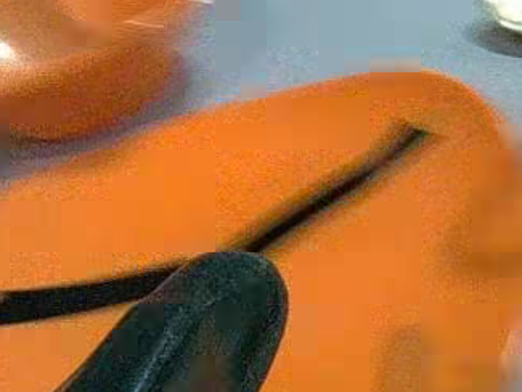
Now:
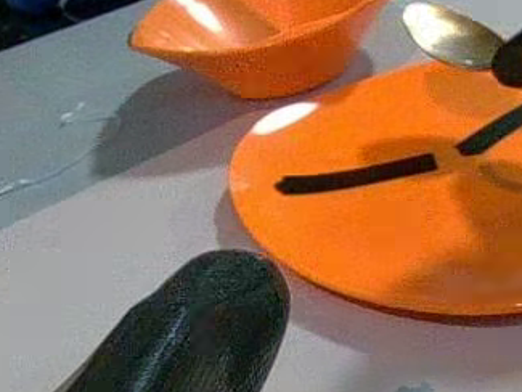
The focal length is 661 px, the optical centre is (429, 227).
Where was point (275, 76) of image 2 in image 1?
[38, 122]
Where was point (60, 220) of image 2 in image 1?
out of view
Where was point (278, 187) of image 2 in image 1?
out of view
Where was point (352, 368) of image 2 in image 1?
out of view
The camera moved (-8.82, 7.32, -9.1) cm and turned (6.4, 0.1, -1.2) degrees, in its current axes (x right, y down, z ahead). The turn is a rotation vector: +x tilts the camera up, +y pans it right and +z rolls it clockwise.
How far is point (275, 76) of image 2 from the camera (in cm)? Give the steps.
In image 1: (38, 122)
Lens distortion: small
Without the rotation = (38, 122) rotated by (-6.4, -0.1, 1.2) degrees = (43, 189)
Parallax in x = 43 - 275 = -232 px
Pixels from centre = 43 - 429 = -386 px
Depth = (focal length * move right - pixels from centre * move ahead) / parallax = (661 * (-8.82) - (-386) * (-9.1)) / (-232) = (-5830.02 - 3512.6) / (-232) = -9342.62 / (-232) = 40.3 cm
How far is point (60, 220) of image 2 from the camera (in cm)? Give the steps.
In image 1: out of view, so can't triangulate
Depth ≈ 35.1 cm
